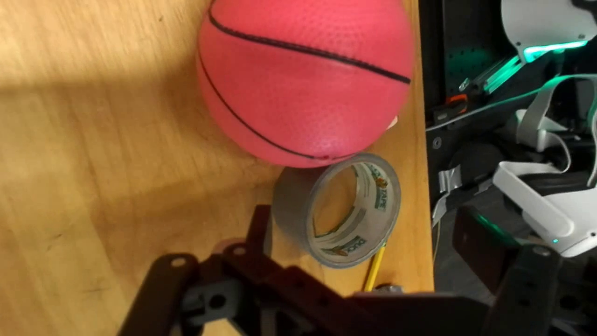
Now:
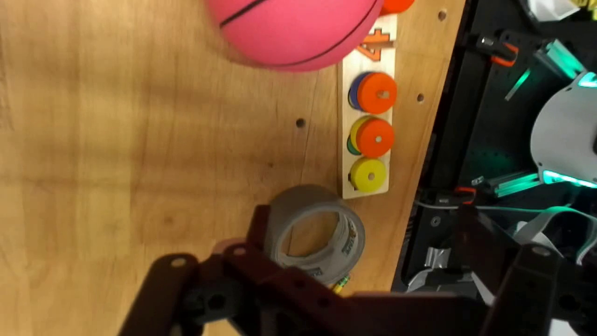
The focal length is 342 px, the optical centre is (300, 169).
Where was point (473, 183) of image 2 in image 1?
[460, 88]
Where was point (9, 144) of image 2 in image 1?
out of view
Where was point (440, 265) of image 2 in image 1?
[455, 185]
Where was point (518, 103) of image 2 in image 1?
out of view
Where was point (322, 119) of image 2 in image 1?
hidden
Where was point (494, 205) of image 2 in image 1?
[487, 103]
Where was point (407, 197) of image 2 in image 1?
[417, 121]
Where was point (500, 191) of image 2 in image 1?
[490, 87]
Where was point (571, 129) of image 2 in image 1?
out of view
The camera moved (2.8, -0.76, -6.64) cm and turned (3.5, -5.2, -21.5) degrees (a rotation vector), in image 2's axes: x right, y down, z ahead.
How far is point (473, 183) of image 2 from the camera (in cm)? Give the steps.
In image 1: (460, 88)
Lens distortion: small
Without the rotation = (460, 88) rotated by (-3.5, 5.2, 21.5) degrees = (514, 178)
Parallax in x = 514 − 473 = 41 px
Pixels from centre = 514 − 300 = 214 px
Depth = (focal length × move right − pixels from centre × move ahead) ÷ parallax = (342 × 2.8 − 214 × (-6.64)) ÷ 41 = (957.6 − (-1420.96)) ÷ 41 = 2378.56 ÷ 41 = 58.0 cm
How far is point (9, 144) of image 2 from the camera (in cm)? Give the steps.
In image 1: out of view, so can't triangulate
Depth ≈ 25.6 cm
